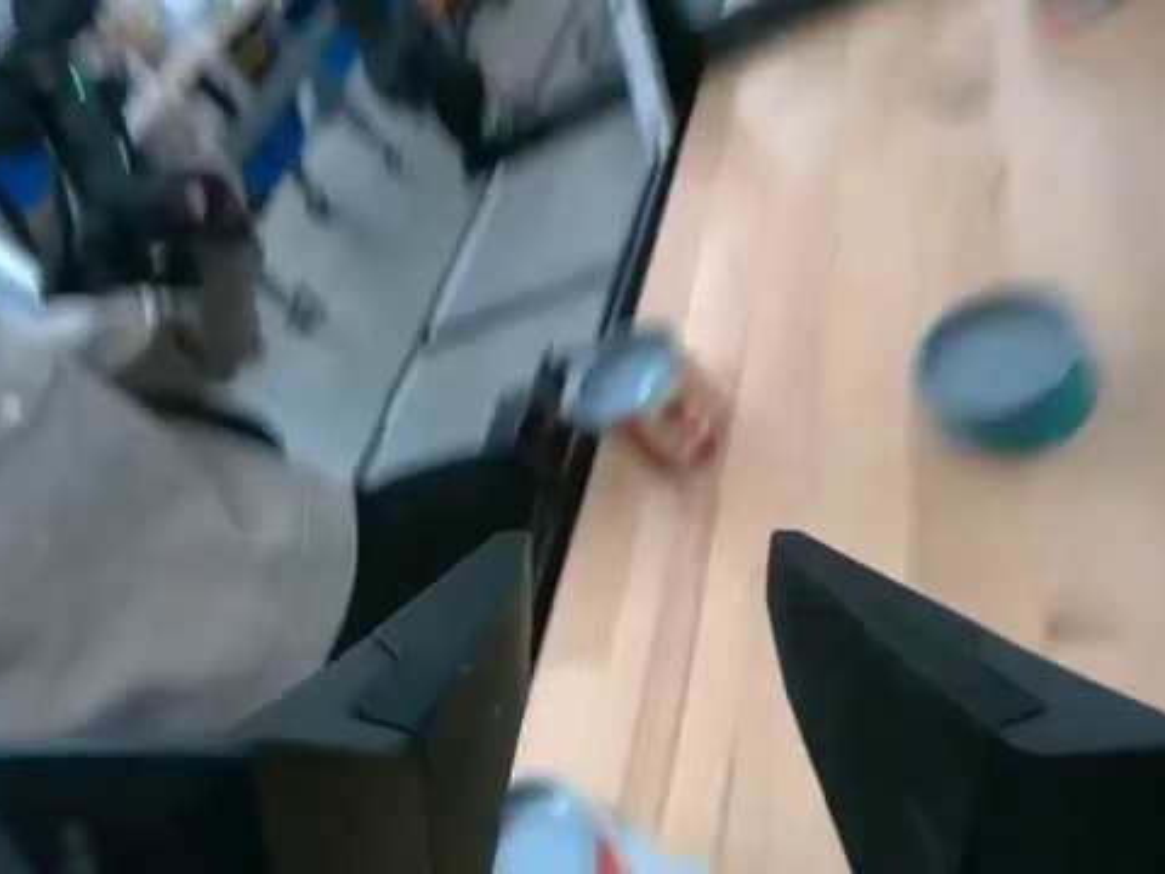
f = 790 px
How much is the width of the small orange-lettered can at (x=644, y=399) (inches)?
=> 2.3 in
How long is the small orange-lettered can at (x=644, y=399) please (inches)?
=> 3.4 in
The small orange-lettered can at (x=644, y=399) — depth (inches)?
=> 15.3 in
